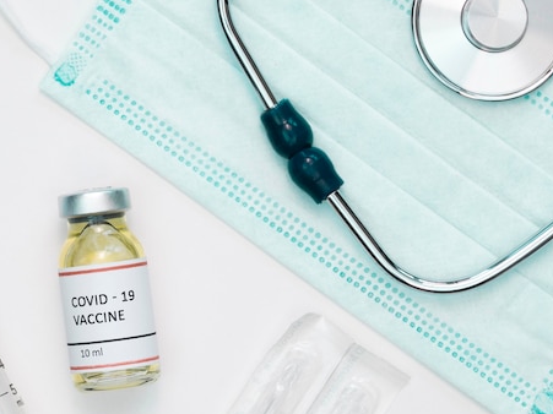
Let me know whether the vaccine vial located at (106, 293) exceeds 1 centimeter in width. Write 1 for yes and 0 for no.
1
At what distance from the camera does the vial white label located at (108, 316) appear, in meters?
0.346 meters or so.
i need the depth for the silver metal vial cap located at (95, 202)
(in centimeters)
The camera is 34.7 centimeters from the silver metal vial cap located at (95, 202).
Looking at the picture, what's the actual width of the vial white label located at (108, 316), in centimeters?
I'd say 2.5 centimeters.
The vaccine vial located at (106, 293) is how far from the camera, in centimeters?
Maybe 34.6 centimeters.
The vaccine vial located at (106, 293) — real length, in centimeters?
Roughly 5.6 centimeters at its longest.
